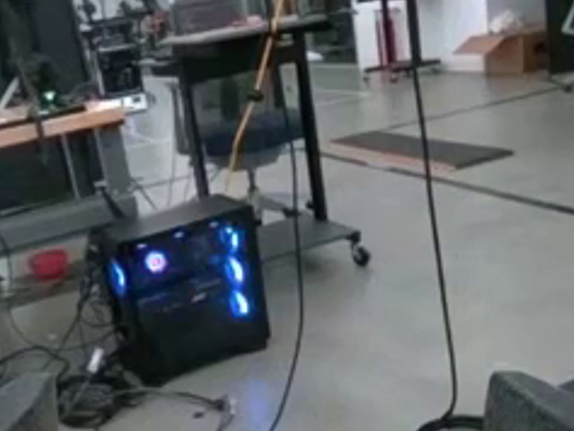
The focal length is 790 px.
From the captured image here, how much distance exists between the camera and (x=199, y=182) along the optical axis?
8.861 feet

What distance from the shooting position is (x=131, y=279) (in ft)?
7.348

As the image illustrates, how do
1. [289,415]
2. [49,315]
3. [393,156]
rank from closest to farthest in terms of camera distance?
[289,415] < [49,315] < [393,156]

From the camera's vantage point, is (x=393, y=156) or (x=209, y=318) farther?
(x=393, y=156)

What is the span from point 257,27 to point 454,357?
1152 mm

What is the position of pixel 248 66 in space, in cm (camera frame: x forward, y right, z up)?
(256.8, -13.4, 47.8)

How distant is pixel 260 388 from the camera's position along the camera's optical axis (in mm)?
2111

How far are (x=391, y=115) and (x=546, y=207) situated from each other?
5.846ft

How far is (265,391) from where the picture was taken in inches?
82.48

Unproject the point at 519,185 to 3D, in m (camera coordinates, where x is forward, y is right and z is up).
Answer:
(3.399, 0.950, 0.119)

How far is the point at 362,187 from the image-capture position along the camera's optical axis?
3731mm

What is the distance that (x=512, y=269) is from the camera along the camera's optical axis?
2.607 m

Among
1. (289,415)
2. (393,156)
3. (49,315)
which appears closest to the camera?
(289,415)

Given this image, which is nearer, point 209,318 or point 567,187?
point 209,318

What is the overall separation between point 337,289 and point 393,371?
1.982 feet

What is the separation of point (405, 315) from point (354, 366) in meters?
0.330

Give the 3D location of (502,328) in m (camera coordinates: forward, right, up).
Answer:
(2.235, 0.587, -0.315)

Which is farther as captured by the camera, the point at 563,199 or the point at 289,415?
the point at 563,199

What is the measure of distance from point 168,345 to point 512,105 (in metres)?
3.075

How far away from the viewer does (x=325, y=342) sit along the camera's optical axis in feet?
7.595

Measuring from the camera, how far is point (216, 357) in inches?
91.80

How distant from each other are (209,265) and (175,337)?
240 millimetres

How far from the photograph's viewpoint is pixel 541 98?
4.720 meters
